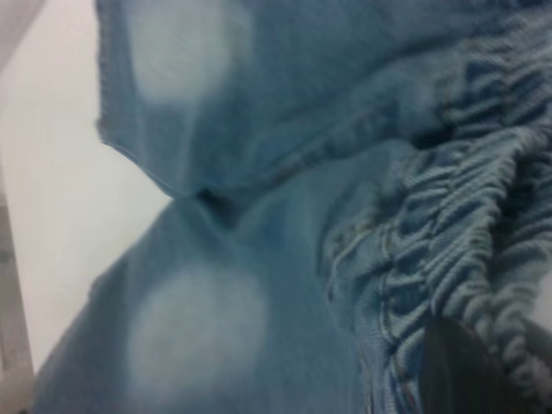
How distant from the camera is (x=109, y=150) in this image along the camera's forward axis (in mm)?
575

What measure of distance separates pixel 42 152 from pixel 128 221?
9.98 inches

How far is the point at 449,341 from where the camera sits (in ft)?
0.35

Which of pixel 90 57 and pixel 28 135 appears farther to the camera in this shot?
pixel 28 135

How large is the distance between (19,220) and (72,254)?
0.21m

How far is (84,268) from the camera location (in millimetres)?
668

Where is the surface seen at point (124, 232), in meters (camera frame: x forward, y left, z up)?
(0.572, 0.159, -0.023)

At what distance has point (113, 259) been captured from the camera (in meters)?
0.60

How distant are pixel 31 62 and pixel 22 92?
0.06 m

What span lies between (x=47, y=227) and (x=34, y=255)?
0.268 ft

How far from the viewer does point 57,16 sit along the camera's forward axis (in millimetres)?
634

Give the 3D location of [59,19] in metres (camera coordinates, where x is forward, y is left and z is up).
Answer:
(0.628, 0.250, 0.228)

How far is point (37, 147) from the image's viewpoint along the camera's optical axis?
74.5 cm

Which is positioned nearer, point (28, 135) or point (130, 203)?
point (130, 203)

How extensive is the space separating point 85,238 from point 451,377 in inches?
24.22

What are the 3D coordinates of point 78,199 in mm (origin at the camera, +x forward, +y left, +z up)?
(655, 238, 14)

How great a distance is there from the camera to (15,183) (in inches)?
33.11

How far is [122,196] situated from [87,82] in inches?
5.49

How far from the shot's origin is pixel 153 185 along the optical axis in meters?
0.51

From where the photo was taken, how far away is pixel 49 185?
72.6 centimetres
